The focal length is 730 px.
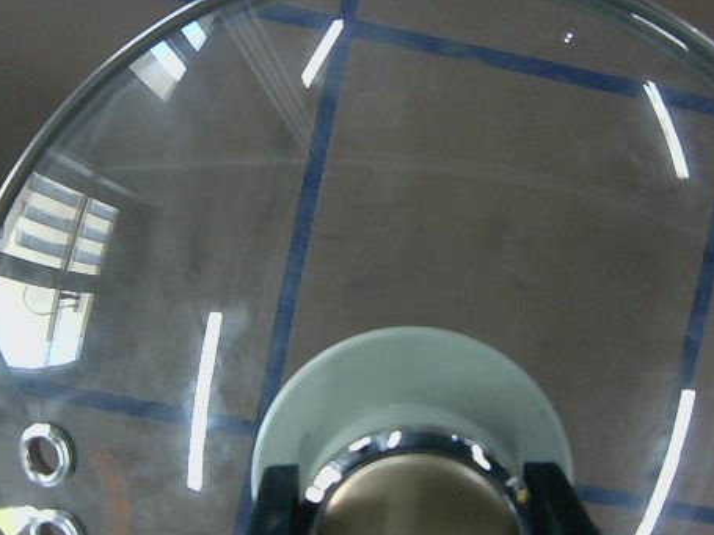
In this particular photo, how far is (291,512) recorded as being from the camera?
0.452 ft

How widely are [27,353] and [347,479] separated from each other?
115 mm

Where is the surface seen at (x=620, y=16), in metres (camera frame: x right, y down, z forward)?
(0.069, -0.066, 0.187)

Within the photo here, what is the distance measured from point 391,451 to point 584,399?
0.304m

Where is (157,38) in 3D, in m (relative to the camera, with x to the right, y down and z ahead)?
(-0.051, -0.059, 0.185)

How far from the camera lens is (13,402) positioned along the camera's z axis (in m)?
0.203

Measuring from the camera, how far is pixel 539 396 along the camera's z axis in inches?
6.42

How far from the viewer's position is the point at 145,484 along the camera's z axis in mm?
227

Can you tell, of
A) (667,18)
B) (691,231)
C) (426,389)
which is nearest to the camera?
(426,389)

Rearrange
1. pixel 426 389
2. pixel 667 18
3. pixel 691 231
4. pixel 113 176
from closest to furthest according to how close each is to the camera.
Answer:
1. pixel 426 389
2. pixel 667 18
3. pixel 113 176
4. pixel 691 231

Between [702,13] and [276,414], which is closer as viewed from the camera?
[276,414]

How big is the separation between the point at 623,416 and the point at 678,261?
0.093 meters

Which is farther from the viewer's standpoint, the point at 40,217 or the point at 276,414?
the point at 40,217

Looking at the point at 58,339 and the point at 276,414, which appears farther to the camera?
the point at 58,339

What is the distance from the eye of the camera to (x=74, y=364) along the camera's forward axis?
215 millimetres

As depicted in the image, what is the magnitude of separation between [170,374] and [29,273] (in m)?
0.065

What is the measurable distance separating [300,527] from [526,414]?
0.178 feet

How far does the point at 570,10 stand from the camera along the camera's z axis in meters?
0.188

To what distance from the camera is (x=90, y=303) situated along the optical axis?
21.5 cm

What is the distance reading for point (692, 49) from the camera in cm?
18.5

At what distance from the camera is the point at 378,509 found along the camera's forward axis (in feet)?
0.446

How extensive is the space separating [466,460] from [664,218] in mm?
300

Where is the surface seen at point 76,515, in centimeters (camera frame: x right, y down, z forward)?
(-8.0, 7.0, 21.0)
